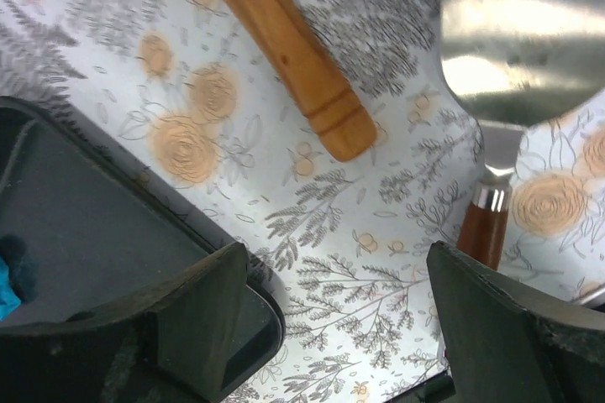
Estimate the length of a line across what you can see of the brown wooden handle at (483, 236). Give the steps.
Actual size ≈ 2.3 cm
Edge pixels: (461, 231), (503, 241)
Size in pixels = sqrt((503 - 461)^2 + (241 - 231)^2) = 43 px
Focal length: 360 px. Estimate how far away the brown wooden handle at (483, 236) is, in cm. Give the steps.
Distance = focal length * actual size / size in pixels = 360 * 2.3 / 43 = 19.3 cm
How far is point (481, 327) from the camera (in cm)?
9.5
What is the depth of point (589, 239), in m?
0.209
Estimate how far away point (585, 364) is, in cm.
5.5
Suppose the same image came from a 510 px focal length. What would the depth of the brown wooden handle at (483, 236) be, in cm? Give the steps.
Distance = focal length * actual size / size in pixels = 510 * 2.3 / 43 = 27.3 cm
